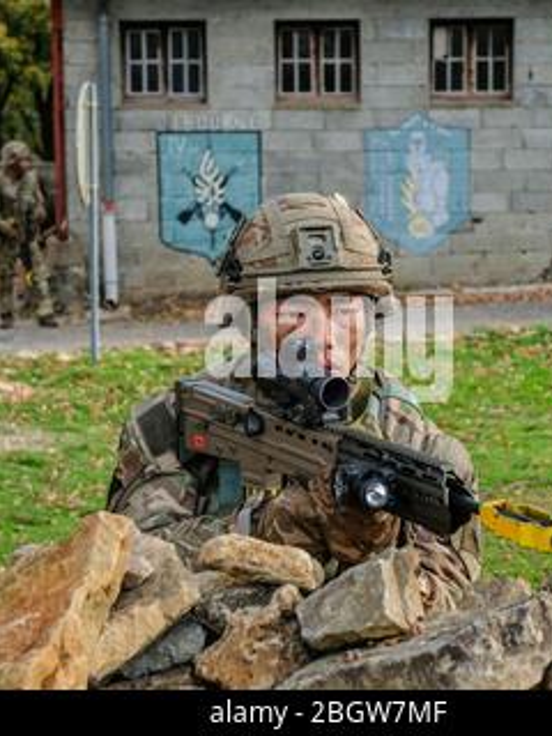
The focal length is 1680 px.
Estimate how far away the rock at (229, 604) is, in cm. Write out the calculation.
Edges: (204, 628), (271, 586)
Actual size ≈ 20.2 cm
Size in pixels = √((271 - 204)² + (628 - 586)²) = 79 px
Depth = focal length × actual size / size in pixels = 1680 × 20.2 / 79 = 429.6 cm
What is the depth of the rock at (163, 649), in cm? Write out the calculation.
Edges: (123, 679), (198, 621)
Actual size ≈ 23.5 cm
Size in pixels = √((198 - 123)² + (679 - 621)²) = 95 px
Depth = focal length × actual size / size in pixels = 1680 × 23.5 / 95 = 415.6 cm
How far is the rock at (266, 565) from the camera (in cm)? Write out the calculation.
Edges: (199, 548), (324, 573)
Actual size ≈ 33.2 cm
Size in pixels = √((324 - 199)² + (573 - 548)²) = 127 px
Depth = focal length × actual size / size in pixels = 1680 × 33.2 / 127 = 439.2 cm
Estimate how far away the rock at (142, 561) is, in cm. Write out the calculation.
Edges: (144, 533), (128, 589)
Actual size ≈ 15.3 cm
Size in pixels = √((144 - 128)² + (589 - 533)²) = 58 px
Depth = focal length × actual size / size in pixels = 1680 × 15.3 / 58 = 443.2 cm
